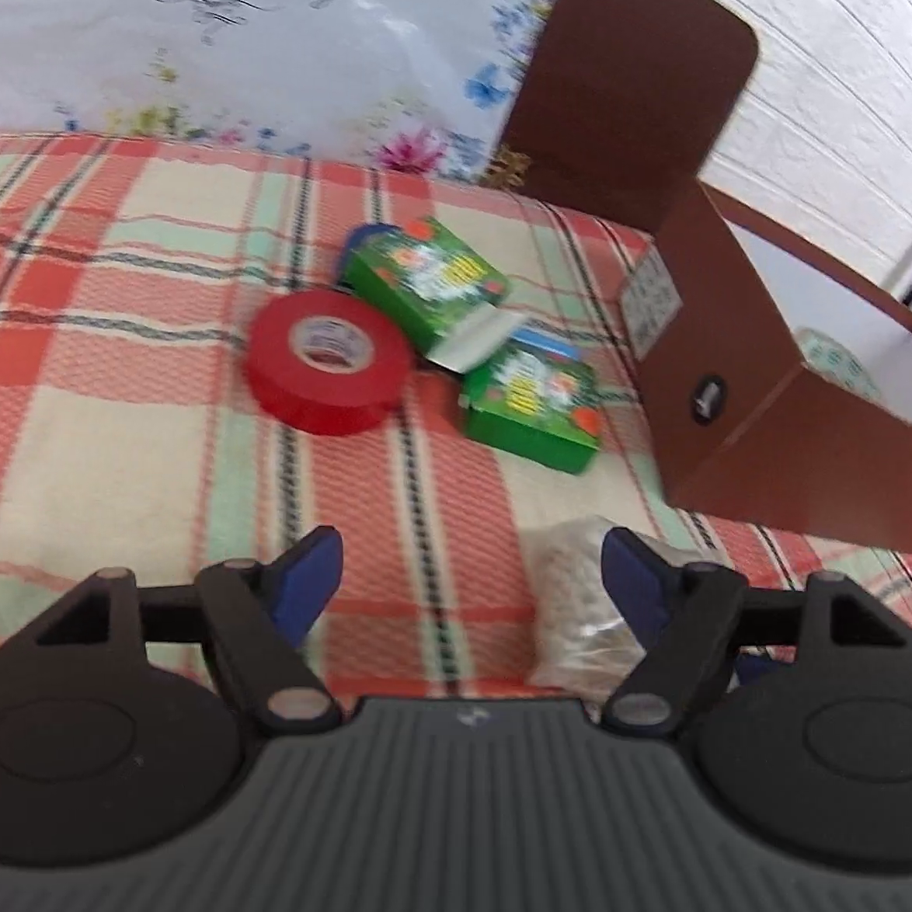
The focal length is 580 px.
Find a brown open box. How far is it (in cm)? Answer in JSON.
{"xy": [805, 384], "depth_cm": 20.5}
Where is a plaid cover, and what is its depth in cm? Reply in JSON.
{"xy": [60, 338], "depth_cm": 19.5}
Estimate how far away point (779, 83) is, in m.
0.444
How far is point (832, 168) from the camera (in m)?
0.531
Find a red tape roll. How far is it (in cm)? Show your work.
Position in the image: (328, 373)
Endpoints: (244, 346), (408, 378)
Span in pixels = sqrt((408 - 244)^2 + (378 - 346)^2) = 167 px
True span ≈ 6.7 cm
Distance = focal length * true span / span in pixels = 580 * 6.7 / 167 = 23.3 cm
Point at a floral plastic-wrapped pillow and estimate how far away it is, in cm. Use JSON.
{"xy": [231, 27], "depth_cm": 30.7}
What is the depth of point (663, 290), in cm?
32.3
